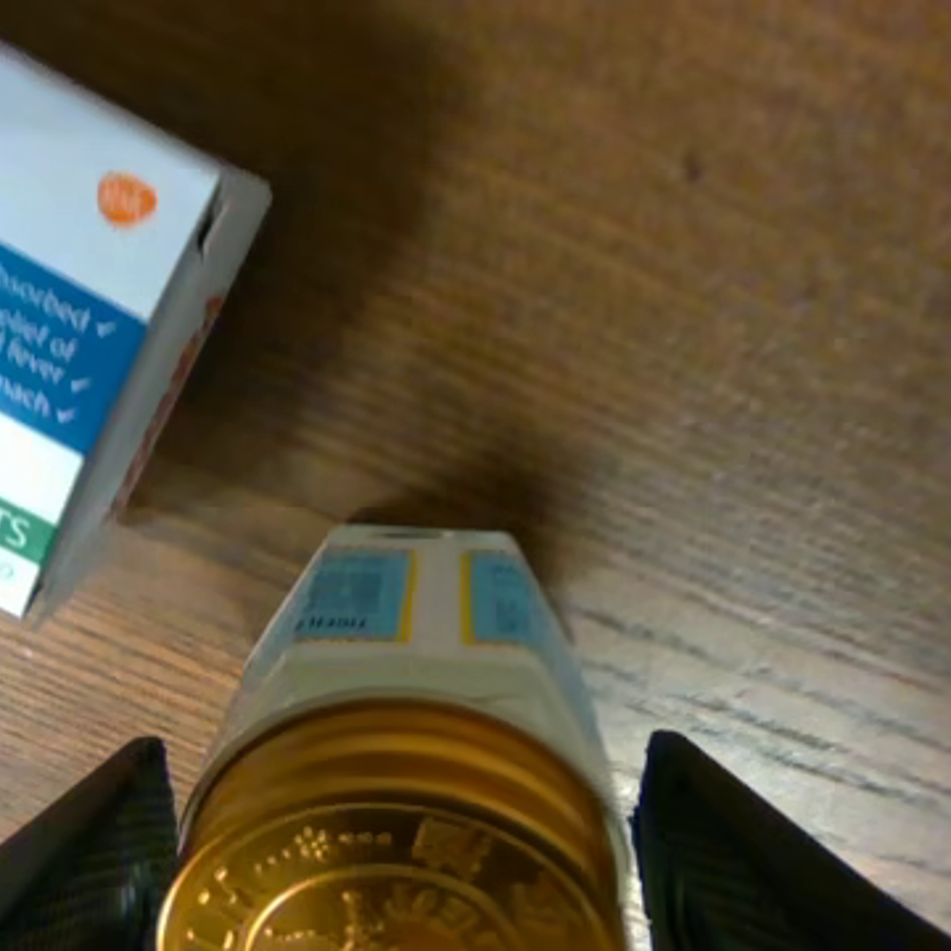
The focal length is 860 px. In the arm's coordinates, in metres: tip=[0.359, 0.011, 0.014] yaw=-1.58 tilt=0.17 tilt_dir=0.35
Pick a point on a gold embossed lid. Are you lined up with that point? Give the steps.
Gold embossed lid: pixel (397, 830)
Where the gripper would land: (418, 671)
Error right in the picture ≈ 0.001 m
Error up in the picture ≈ 0.013 m (as if seen from straight overhead; perspective puts the point's pixel below the landing spot)
Picture right, in the arm's axes = (cos(yaw), sin(yaw)) = (cos(-1.58), sin(-1.58)) = (-0.009, -1.000)
Picture up, in the arm's axes = (-sin(yaw), cos(yaw)) = (1.000, -0.009)
Move = error right · picture right + error up · picture up = 0.001 · (-0.009, -1.000) + 0.013 · (1.000, -0.009) = (0.013, -0.001) m
Target = tip + move = (0.359, 0.011) + (0.013, -0.001) = (0.372, 0.010) m
Distance to move = √(0.013² + (-0.001)²) = 0.013 m
Lined up (within 0.02 m)? 0.013 < 0.02, so yes
